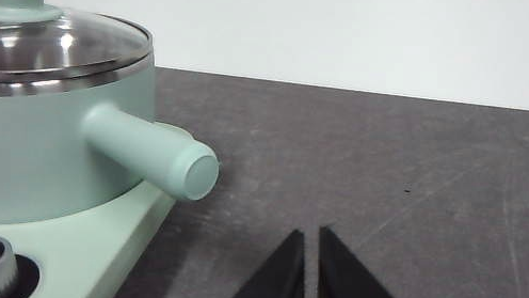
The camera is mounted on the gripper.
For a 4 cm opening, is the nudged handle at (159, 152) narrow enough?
Yes
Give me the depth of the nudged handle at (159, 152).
Approx. 24.8 cm
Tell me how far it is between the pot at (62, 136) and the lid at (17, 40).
Approx. 6.2 cm
